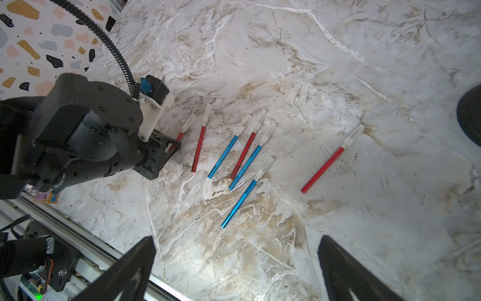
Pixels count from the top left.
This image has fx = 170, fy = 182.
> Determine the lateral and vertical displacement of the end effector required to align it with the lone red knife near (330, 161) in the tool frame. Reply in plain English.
To center the lone red knife near (330, 161) on the tool axis, the gripper moves 15.0 cm to the right and 5.1 cm down.
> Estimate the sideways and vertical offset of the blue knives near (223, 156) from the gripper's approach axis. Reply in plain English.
The sideways and vertical offset from the gripper's axis to the blue knives near (223, 156) is 2.8 cm to the left and 7.0 cm down.
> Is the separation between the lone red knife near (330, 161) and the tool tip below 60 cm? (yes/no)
yes
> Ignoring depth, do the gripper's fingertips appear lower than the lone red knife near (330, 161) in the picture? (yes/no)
Yes.
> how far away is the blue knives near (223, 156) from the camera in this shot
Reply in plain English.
The blue knives near (223, 156) lie at roughly 33.0 cm from the camera.
